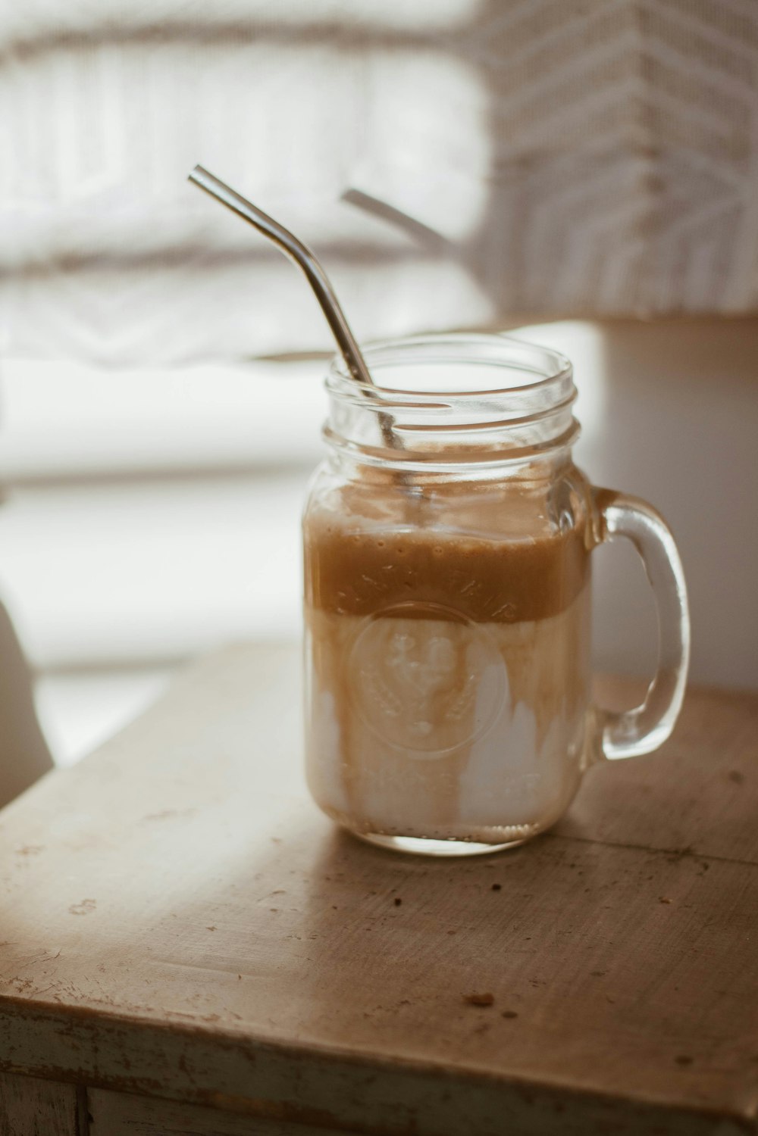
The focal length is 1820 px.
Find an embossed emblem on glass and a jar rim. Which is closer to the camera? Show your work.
Embossed emblem on glass: pixel (425, 678), depth ≈ 47.5 cm
Jar rim: pixel (449, 347), depth ≈ 54.6 cm
Compare the depths: 47.5 < 54.6
Answer: embossed emblem on glass
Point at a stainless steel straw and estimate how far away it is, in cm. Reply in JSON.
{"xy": [300, 259], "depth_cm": 48.9}
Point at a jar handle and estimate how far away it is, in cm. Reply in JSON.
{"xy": [669, 625], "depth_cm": 51.0}
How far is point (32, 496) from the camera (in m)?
0.685
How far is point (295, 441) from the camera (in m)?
0.669
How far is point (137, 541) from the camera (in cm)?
68.7
